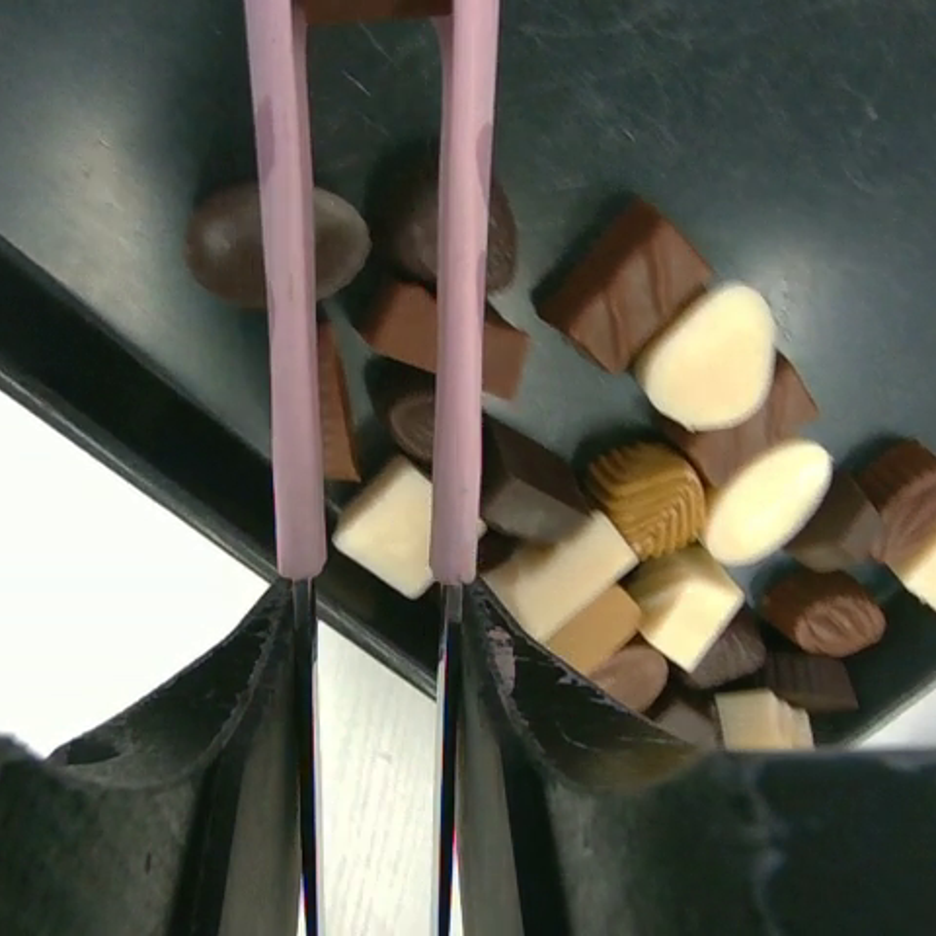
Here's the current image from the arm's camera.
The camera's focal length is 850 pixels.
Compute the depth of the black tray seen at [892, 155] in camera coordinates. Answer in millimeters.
201

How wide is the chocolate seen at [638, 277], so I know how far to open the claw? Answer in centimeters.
3.3

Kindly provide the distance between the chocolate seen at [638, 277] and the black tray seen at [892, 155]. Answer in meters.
0.074

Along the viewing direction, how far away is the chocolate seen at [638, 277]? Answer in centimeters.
18.7

